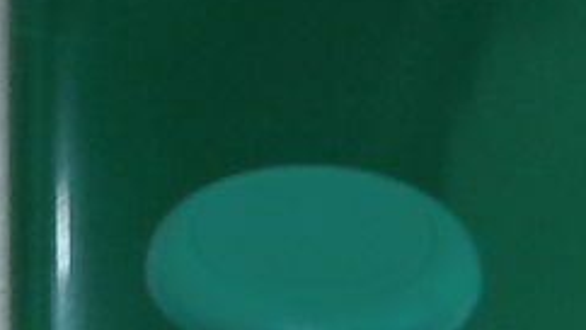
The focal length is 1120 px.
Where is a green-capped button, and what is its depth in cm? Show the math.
Location: (328, 270)
Endpoints: (148, 268), (478, 268)
Apparent span = 478 - 148 = 330 px
Real span ~ 3.7 cm
Distance from the camera = focal length * real span / apparent span = 1120 * 3.7 / 330 = 12.6 cm
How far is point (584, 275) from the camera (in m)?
0.224
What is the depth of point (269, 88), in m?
0.206
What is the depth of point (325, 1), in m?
0.201
